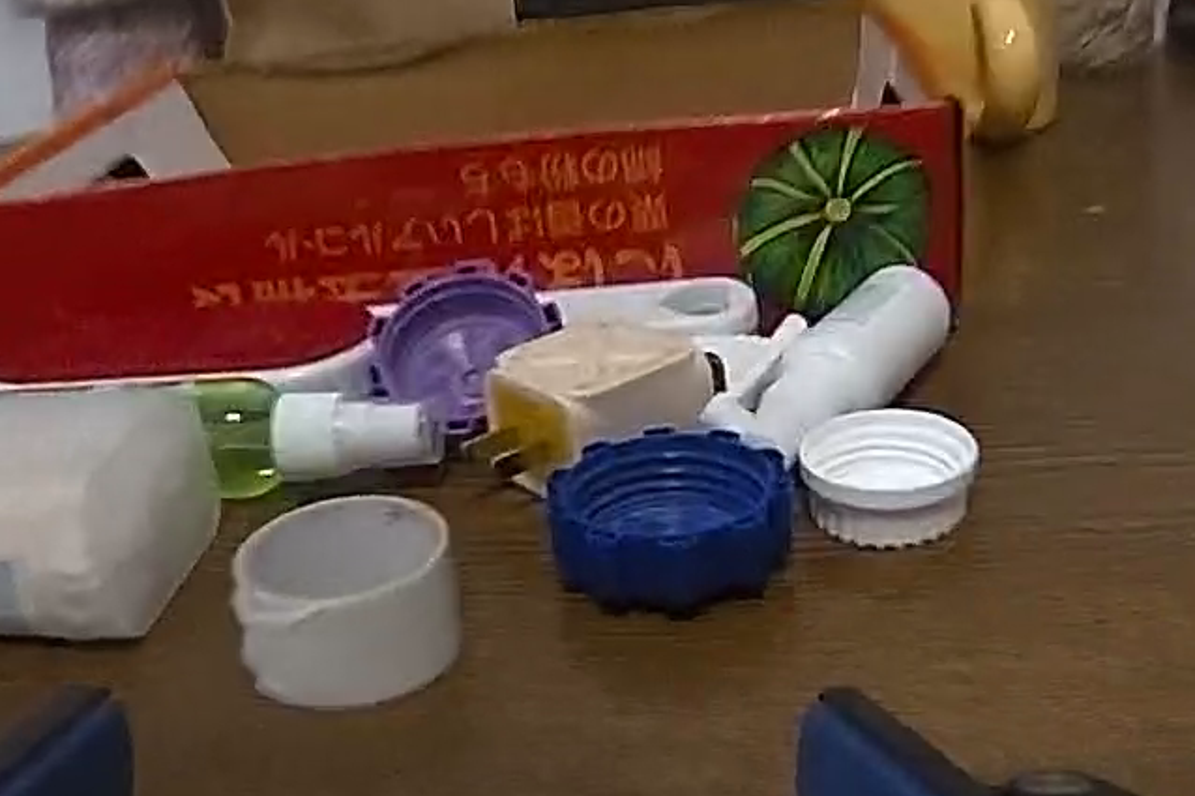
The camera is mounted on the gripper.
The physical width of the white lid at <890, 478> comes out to 4.0 cm.
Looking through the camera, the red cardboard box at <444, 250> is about 42.2 cm away.
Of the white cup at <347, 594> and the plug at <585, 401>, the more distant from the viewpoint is the plug.
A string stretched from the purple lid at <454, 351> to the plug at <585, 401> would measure 6.8 cm.
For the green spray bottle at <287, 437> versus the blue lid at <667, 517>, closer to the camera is the blue lid.
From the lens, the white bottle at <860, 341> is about 35.1 cm away.
